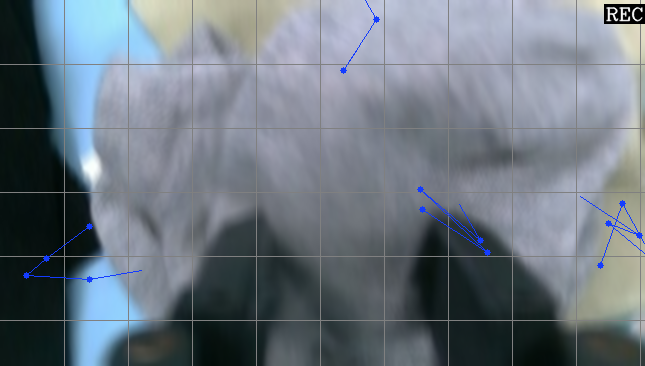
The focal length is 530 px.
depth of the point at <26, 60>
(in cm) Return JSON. {"answer_cm": 11.0}
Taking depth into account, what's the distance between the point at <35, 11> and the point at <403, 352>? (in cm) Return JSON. {"answer_cm": 10.7}
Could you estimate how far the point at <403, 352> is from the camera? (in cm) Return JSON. {"answer_cm": 9.1}
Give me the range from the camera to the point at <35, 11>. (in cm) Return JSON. {"answer_cm": 11.8}
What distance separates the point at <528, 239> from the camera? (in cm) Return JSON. {"answer_cm": 9.2}
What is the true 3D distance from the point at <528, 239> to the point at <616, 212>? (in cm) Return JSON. {"answer_cm": 4.7}
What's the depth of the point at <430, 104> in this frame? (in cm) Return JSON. {"answer_cm": 8.1}
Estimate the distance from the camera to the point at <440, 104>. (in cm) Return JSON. {"answer_cm": 8.1}
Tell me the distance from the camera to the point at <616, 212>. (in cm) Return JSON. {"answer_cm": 12.5}
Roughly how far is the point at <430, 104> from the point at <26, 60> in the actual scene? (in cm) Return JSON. {"answer_cm": 8.4}
